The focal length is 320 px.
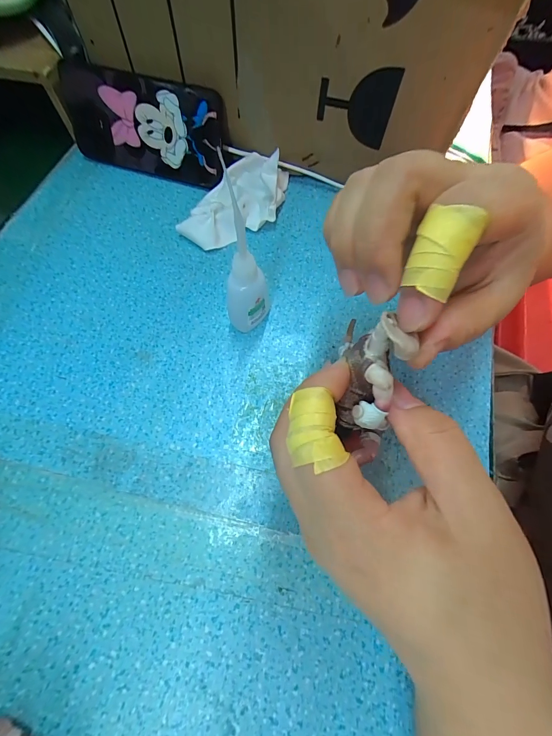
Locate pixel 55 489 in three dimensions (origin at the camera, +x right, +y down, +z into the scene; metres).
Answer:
(-0.139, 0.077, 0.199)

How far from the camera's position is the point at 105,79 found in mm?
273

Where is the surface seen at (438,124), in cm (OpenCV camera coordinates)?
(12.3, -18.5, 24.0)

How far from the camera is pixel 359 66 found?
22.4 cm

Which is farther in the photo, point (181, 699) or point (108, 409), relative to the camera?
point (108, 409)

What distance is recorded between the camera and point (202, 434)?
0.215 metres

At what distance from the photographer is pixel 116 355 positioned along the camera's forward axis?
0.238 metres

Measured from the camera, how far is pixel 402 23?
0.200 metres

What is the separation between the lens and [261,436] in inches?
8.47

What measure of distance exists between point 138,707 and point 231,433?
143 millimetres

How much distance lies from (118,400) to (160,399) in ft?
0.095

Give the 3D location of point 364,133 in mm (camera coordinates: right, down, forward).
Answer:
(73, -194, 262)

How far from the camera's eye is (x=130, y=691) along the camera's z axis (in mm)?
161

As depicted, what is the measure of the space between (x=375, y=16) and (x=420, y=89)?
2.11 inches

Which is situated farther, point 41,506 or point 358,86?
point 358,86

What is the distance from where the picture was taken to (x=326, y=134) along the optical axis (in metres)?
0.273

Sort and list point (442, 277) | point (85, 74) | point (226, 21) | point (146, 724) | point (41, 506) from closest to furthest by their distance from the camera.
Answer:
point (442, 277), point (146, 724), point (41, 506), point (226, 21), point (85, 74)

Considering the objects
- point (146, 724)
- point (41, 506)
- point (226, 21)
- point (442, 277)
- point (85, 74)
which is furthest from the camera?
point (85, 74)

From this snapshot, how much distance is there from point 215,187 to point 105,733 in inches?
15.07

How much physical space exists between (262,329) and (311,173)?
173 millimetres

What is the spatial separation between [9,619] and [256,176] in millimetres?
375

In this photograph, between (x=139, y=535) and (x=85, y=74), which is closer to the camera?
(x=139, y=535)

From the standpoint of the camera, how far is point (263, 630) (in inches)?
6.77
